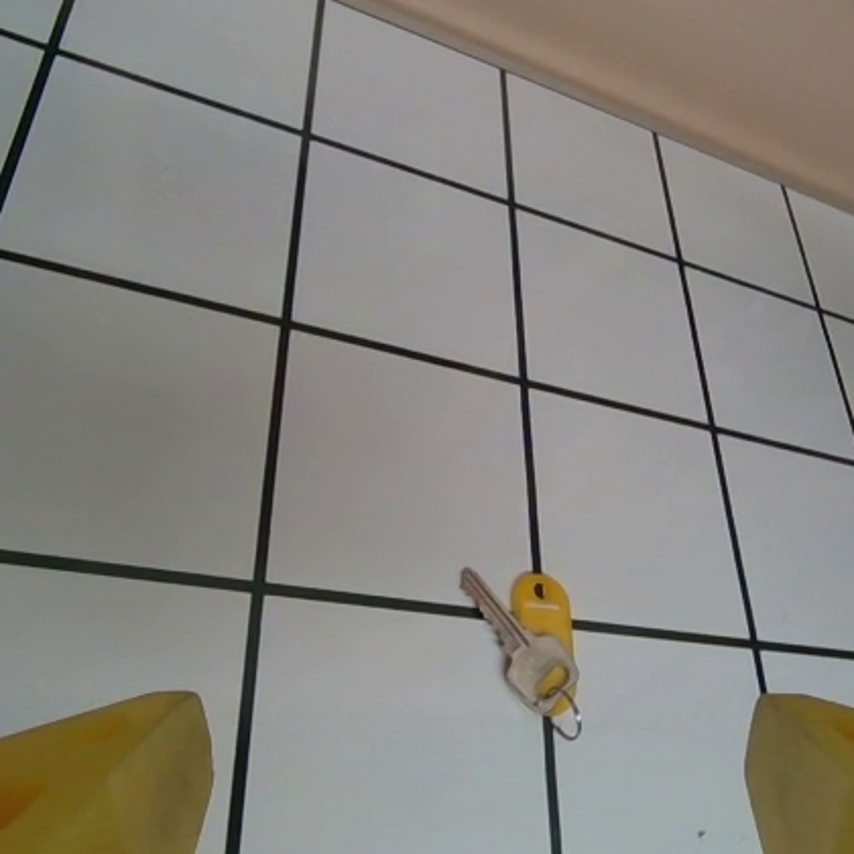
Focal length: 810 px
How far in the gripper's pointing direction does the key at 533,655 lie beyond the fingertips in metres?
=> 0.144 m
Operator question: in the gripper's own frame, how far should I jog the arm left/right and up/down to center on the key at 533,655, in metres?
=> Right by 0.020 m, down by 0.116 m
